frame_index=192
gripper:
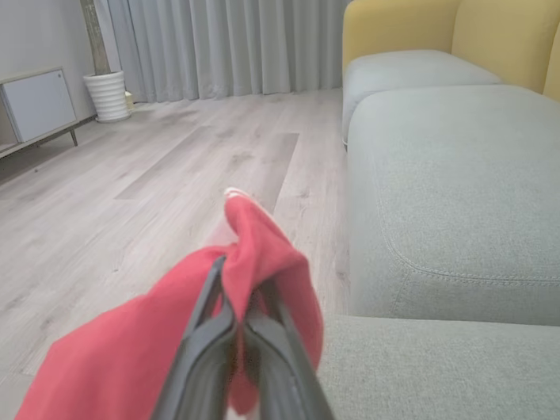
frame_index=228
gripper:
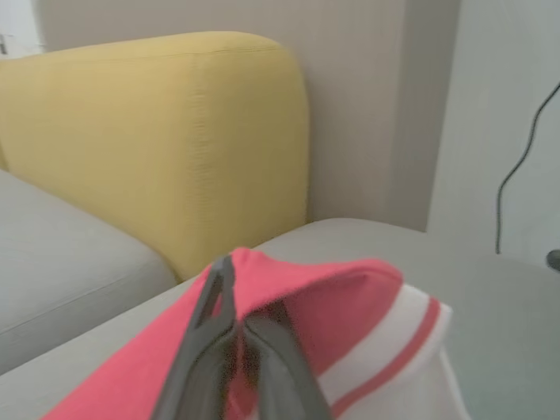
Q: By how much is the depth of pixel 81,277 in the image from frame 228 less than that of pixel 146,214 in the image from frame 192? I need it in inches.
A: 35.5 inches
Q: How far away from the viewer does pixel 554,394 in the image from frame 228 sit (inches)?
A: around 13.2 inches
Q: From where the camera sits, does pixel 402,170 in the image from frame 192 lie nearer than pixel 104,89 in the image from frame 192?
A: yes
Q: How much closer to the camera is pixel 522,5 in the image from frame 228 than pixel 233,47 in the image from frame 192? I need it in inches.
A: 109.5 inches
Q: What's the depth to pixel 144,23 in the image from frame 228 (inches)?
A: around 42.4 inches
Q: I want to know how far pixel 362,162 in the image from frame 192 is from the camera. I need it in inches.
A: around 36.2 inches
